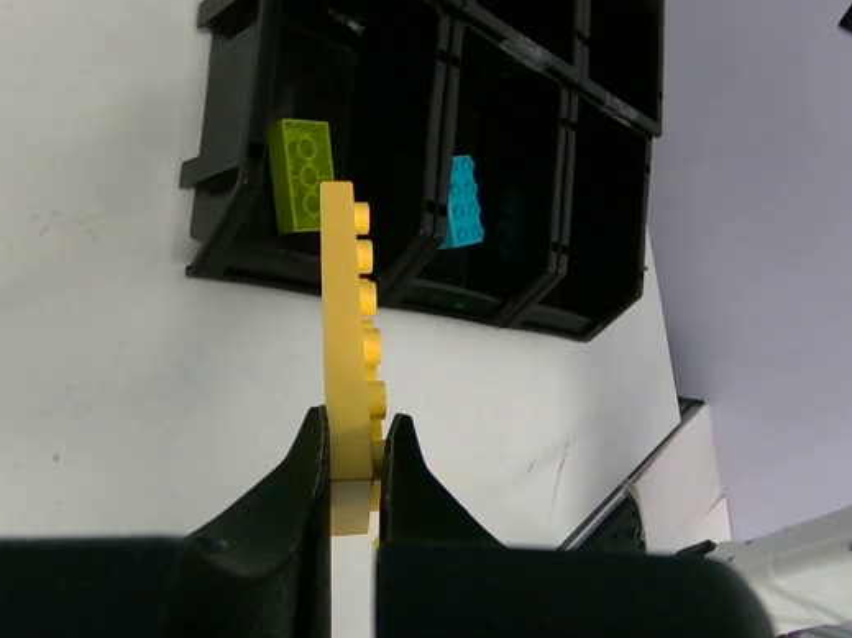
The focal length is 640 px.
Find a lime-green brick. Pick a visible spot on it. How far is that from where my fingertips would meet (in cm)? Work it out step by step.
Where the fingertips would meet: at (366, 421), depth ≈ 14.9 cm
Lime-green brick: at (301, 145), depth ≈ 37.7 cm
Forward = object depth - fingertip depth = 37.7 - 14.9 = 22.8 cm
Right of the fingertips ≈ -4.7 cm
Down from the fingertips ≈ -13.5 cm
Distance = √(forward² + right² + down²) = √(22.8² + (-4.7)² + (-13.5)²) = 26.9 cm
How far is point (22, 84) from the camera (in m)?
0.297
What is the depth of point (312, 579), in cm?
5.9
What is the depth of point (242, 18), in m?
0.322
